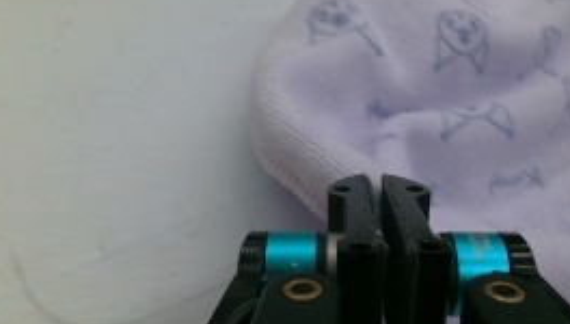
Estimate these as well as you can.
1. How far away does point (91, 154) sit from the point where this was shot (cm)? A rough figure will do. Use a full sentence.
The distance from the camera to point (91, 154) comes out to 17 cm.
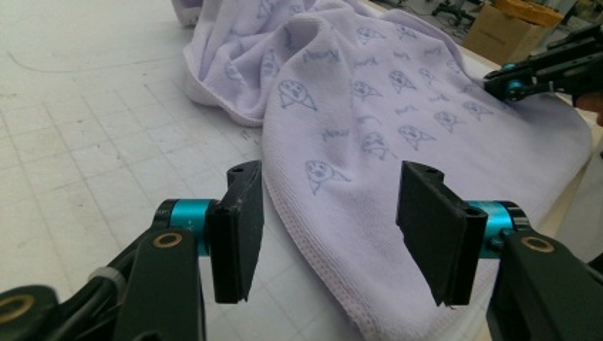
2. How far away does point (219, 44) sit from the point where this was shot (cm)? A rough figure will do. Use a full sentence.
The distance from the camera to point (219, 44) comes out to 23 cm.
